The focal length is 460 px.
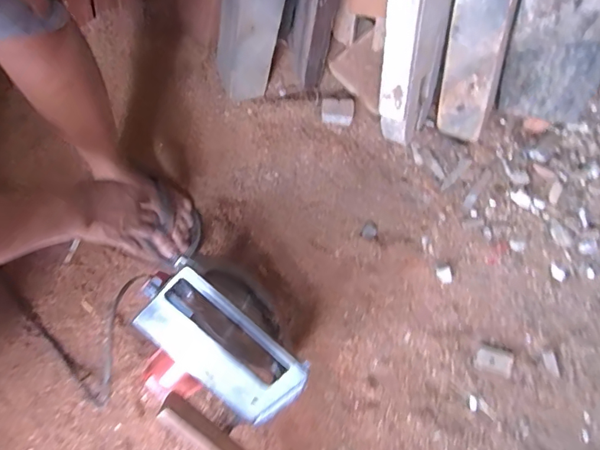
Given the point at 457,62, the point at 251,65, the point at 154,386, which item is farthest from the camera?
the point at 251,65

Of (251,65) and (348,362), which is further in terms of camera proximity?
(251,65)

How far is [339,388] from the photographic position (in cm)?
78.1

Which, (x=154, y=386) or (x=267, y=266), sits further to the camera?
(x=267, y=266)

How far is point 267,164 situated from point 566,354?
619mm

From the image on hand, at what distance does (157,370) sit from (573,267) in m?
0.739

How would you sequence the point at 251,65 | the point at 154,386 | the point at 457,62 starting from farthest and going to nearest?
the point at 251,65 → the point at 457,62 → the point at 154,386

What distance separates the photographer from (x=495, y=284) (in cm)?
85.1

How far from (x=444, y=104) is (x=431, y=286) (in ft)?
1.080

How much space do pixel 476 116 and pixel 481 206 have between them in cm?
16.3

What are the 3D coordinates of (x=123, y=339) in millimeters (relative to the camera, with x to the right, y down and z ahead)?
(-307, 199, 784)

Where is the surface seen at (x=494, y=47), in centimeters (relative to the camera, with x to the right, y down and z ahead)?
(30.4, -27.9, 75.6)

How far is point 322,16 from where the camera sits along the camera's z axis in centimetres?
81.6

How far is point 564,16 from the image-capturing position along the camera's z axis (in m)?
0.744

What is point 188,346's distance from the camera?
25.89 inches

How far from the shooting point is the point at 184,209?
0.854 m

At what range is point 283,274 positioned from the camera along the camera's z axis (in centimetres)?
83.8

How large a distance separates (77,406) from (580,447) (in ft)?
2.716

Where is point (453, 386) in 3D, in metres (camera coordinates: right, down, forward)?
(0.255, 0.271, 0.801)

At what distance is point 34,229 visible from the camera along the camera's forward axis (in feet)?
1.529

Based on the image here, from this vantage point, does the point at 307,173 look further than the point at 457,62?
Yes

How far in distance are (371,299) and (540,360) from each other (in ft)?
0.979

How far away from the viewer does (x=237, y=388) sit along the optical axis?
66.5 centimetres
